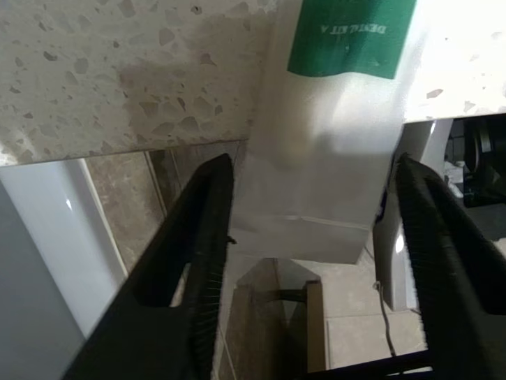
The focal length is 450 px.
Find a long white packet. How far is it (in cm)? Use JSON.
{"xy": [351, 19], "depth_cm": 9.8}
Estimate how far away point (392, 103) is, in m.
0.110
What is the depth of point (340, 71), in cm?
10.4
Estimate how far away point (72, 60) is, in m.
0.113
